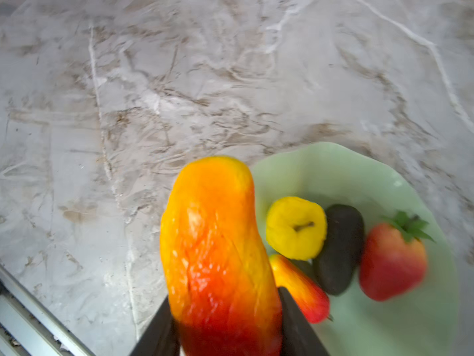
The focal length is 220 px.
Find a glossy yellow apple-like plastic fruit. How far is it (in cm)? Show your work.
Location: (297, 220)
Endpoints: (266, 219), (325, 237)
Span in the image = sqrt((325 - 266)^2 + (237 - 219)^2) = 62 px
True span ≈ 5.9 cm
Distance = focal length * true span / span in the image = 220 * 5.9 / 62 = 20.9 cm
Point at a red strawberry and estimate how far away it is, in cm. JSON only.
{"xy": [394, 256], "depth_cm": 20.5}
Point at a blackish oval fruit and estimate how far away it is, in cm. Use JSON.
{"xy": [336, 262], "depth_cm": 22.9}
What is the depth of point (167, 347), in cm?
6.2
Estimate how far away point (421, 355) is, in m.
0.198
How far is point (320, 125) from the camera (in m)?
0.325
